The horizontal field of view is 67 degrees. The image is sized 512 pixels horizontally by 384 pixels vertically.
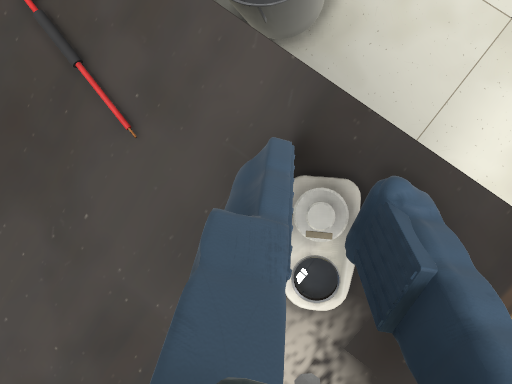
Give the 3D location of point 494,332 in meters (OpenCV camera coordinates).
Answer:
(0.054, 0.032, 0.089)

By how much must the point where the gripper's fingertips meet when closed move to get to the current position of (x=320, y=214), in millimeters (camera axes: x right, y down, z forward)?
(18, 15, 23)

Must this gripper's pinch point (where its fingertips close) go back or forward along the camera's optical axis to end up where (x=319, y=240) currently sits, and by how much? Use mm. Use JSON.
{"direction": "forward", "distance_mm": 28}

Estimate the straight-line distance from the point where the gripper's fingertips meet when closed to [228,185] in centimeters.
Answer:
5.1

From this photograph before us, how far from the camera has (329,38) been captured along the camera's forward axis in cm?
90.4

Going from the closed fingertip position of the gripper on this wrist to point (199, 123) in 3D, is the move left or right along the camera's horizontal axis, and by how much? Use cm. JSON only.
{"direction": "left", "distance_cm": 3.9}

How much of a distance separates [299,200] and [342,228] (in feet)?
0.075

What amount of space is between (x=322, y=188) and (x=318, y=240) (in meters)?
0.024

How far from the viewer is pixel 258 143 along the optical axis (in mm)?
190

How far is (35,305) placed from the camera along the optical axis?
0.728 feet

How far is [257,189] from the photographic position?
0.113 metres

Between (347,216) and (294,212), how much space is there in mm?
24

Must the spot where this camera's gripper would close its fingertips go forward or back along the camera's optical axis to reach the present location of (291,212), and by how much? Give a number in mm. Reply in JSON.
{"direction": "back", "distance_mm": 45}

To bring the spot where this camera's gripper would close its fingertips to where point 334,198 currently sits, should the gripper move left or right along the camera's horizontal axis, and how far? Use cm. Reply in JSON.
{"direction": "right", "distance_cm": 2.4}

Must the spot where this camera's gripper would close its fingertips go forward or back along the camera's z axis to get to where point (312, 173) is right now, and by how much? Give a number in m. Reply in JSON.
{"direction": "forward", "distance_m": 0.036}

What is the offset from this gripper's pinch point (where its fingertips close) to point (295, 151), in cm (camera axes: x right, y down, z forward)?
(0.8, -1.5, 3.7)

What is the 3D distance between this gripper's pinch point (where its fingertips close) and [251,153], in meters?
0.045

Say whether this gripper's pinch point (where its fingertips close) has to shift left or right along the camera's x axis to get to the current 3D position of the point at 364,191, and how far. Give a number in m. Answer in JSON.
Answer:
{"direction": "right", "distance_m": 0.040}

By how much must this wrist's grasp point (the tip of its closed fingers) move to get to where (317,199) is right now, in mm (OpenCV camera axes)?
(17, 8, 26)

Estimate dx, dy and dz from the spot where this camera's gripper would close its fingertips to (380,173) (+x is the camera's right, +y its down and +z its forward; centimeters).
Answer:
(4.7, -0.4, 3.1)
